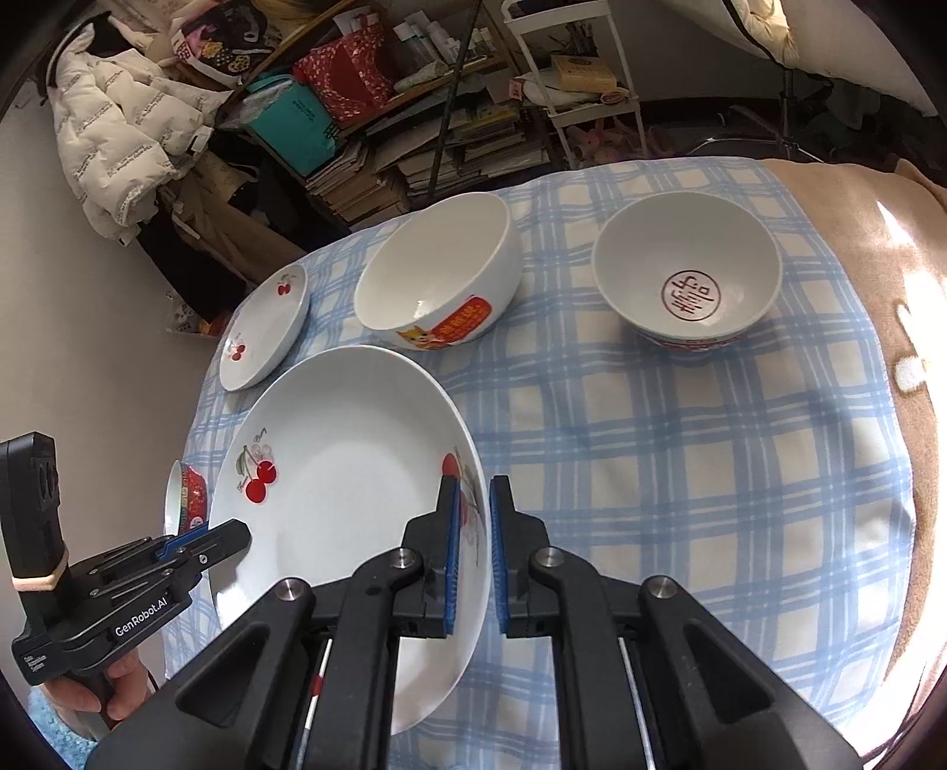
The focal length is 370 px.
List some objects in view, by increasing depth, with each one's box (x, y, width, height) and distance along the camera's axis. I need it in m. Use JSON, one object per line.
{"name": "white bowl", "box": [592, 192, 190, 157], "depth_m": 0.204}
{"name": "red patterned cup", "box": [165, 461, 42, 73], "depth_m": 0.305}
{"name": "white bowl", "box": [354, 192, 169, 157], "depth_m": 0.313}
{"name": "small white plate", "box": [220, 264, 88, 128], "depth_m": 0.447}
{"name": "teal bag", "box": [247, 75, 90, 102], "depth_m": 0.662}

